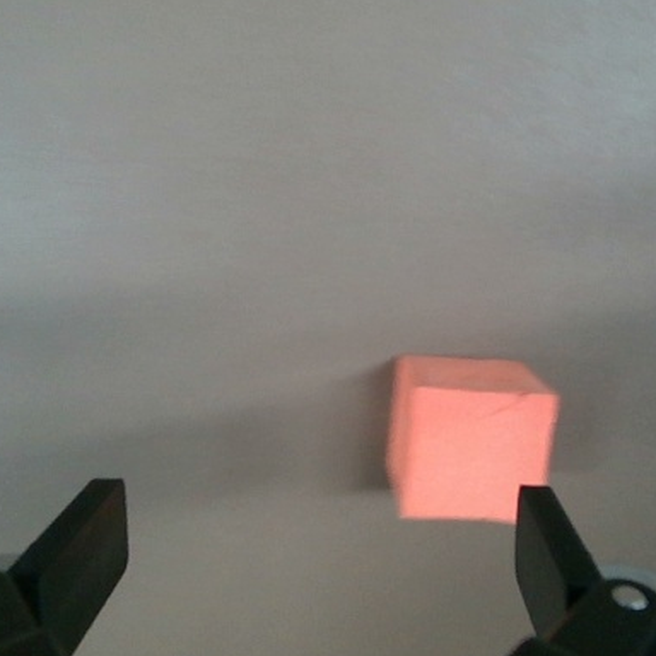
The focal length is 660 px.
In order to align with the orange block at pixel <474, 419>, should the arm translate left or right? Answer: Right
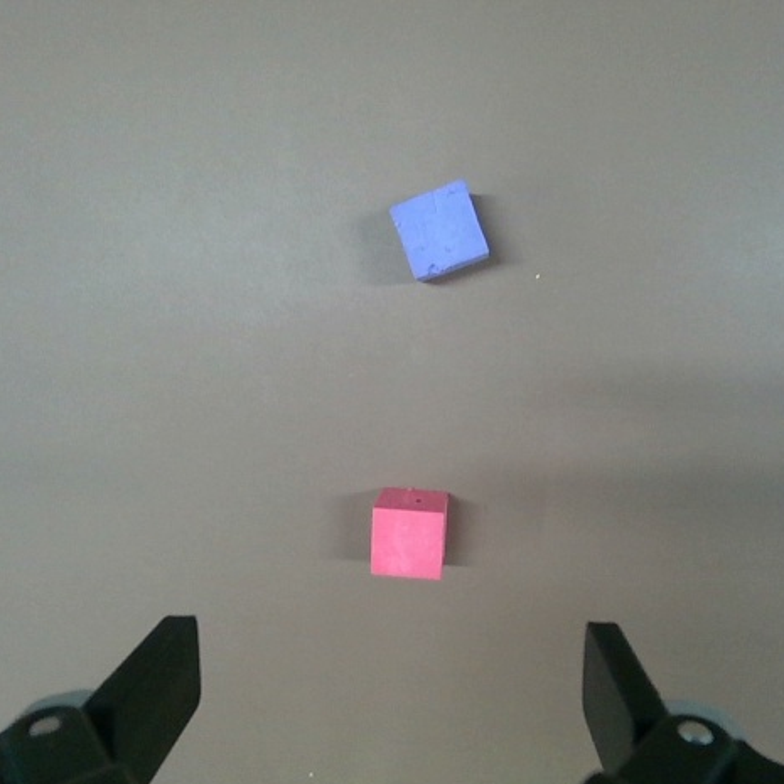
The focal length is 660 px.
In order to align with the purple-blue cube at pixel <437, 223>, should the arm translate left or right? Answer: Right
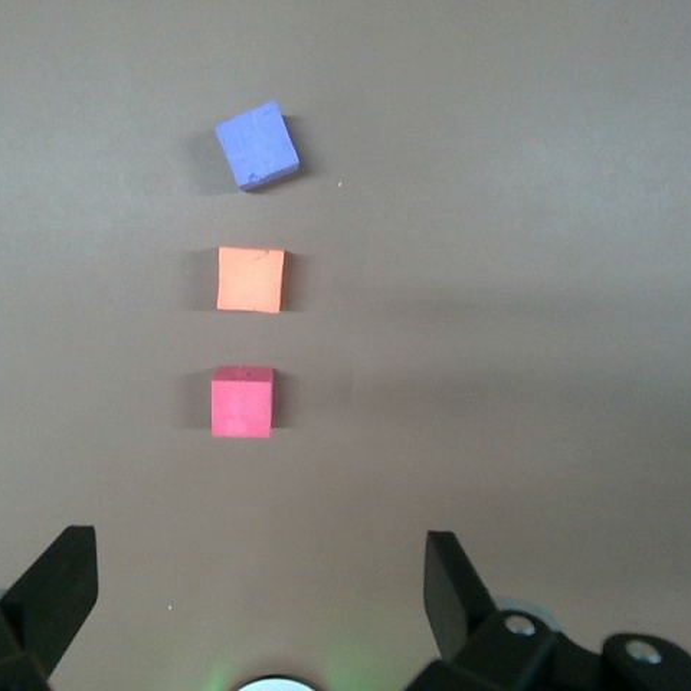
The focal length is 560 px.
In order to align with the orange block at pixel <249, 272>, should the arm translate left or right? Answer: Left
